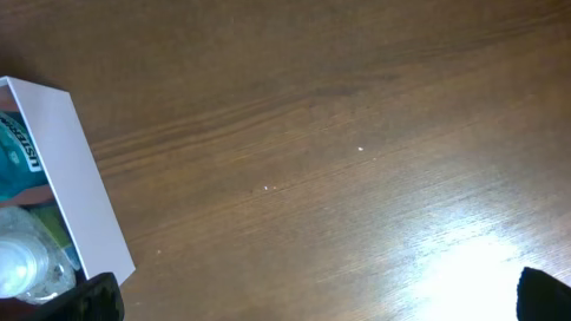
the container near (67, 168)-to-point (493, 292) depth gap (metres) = 0.09
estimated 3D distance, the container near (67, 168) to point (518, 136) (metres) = 0.46
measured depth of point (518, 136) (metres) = 0.42
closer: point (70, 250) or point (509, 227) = point (70, 250)
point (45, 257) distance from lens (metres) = 0.28
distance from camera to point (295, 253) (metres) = 0.41
